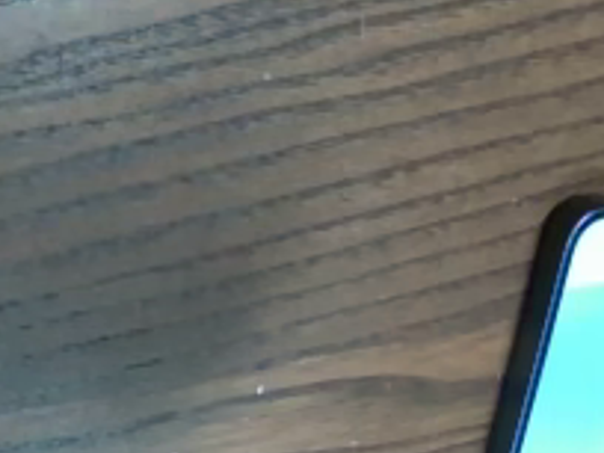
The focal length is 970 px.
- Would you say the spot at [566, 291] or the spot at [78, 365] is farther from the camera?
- The spot at [566, 291]
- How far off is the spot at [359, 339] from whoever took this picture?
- 0.185 metres
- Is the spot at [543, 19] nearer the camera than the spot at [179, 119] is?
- No
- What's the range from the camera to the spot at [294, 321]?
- 0.177 metres
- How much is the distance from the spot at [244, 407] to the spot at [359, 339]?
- 0.025 metres
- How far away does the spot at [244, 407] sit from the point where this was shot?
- 0.179 metres
